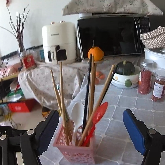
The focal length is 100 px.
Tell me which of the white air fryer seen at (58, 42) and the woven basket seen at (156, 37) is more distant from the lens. The white air fryer
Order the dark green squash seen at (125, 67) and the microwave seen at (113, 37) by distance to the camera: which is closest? The dark green squash
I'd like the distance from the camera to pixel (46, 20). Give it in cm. 78.5 centimeters
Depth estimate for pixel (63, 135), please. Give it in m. 0.211 meters
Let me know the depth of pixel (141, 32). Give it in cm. 50.1 centimeters
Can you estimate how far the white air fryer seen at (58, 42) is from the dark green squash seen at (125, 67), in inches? 16.8 inches
